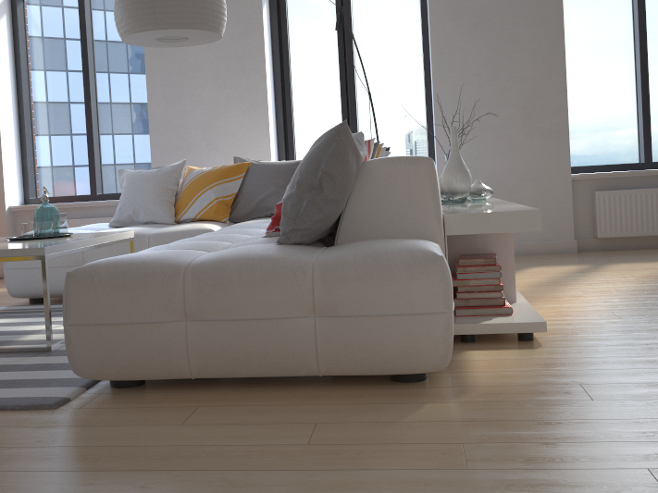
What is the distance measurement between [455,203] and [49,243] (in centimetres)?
199

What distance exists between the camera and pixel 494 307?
3310 millimetres

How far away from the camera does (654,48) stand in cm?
662

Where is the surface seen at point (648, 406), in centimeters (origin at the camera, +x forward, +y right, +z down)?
(225, 85, 42)

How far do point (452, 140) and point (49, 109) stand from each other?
434 cm

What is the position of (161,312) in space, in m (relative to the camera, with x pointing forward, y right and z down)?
(2.59, -0.53, 0.21)

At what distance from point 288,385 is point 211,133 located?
4.22 metres

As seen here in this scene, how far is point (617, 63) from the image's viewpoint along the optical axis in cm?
665

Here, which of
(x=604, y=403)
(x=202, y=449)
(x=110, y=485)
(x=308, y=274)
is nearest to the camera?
(x=110, y=485)

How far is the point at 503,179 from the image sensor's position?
6367 millimetres

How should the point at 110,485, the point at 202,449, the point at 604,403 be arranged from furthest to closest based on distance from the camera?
the point at 604,403 → the point at 202,449 → the point at 110,485

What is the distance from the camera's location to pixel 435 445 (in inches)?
79.0

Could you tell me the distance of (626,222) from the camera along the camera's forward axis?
20.8 feet

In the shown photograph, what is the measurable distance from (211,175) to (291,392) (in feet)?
10.1

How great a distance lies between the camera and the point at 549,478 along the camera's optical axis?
5.78 ft

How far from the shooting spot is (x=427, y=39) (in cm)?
667

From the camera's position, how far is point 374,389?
2555 millimetres

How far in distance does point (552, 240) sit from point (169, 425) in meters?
4.65

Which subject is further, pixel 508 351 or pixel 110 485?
pixel 508 351

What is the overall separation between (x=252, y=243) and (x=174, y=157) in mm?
3667

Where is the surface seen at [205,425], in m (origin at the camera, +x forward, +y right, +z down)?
(2.25, -0.34, 0.49)

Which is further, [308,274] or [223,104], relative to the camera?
[223,104]
